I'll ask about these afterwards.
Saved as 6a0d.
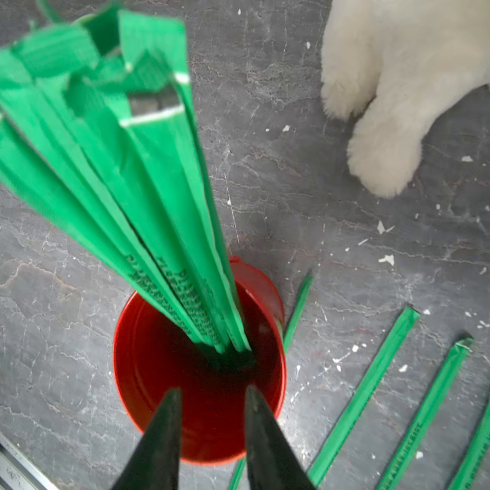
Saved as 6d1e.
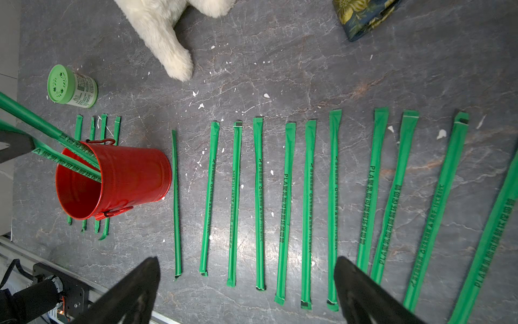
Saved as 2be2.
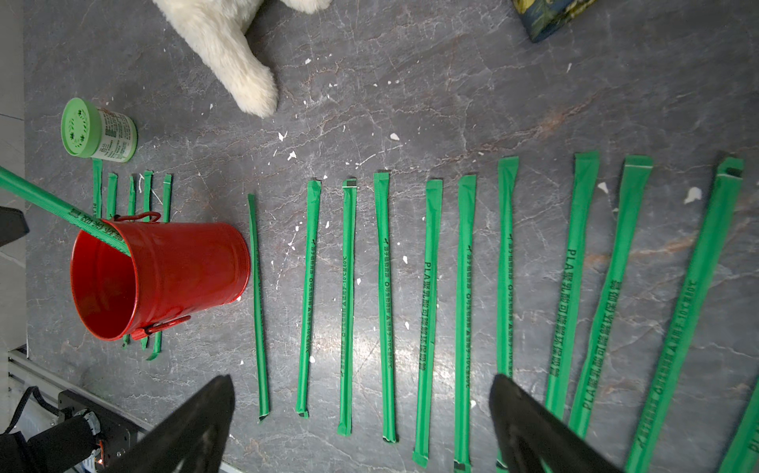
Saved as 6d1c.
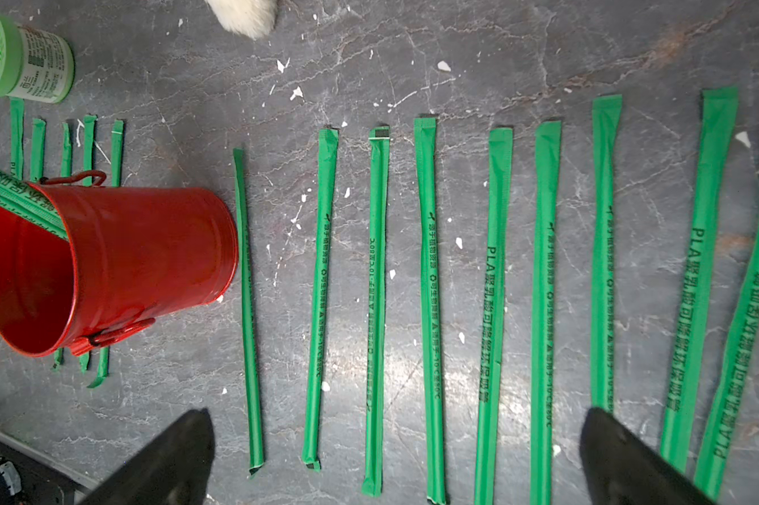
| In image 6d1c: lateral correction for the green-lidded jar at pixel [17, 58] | Left 334 mm. |
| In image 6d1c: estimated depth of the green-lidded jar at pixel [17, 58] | 327 mm. |
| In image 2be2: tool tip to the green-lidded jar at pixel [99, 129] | 442 mm. |
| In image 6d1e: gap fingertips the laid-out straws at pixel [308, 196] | 167 mm. |
